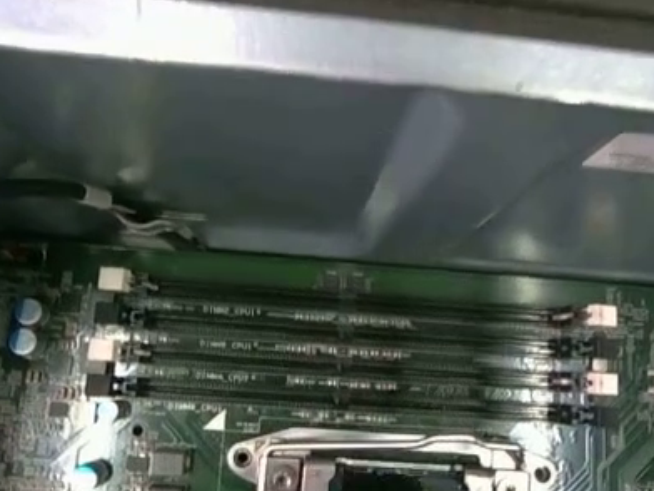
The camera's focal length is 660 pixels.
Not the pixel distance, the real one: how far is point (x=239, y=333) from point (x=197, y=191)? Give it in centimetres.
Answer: distance from point (x=239, y=333) to point (x=197, y=191) is roughly 6.0 cm
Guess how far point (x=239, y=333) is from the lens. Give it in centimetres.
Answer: The distance between the lens and point (x=239, y=333) is 21.0 cm.
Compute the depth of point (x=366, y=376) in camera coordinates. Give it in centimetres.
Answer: Point (x=366, y=376) has a depth from the camera of 21.0 cm.
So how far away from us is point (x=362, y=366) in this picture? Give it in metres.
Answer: In this image, the depth of point (x=362, y=366) is roughly 0.211 m.
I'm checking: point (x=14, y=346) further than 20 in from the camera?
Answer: No.
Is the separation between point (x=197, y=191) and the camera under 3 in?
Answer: No.
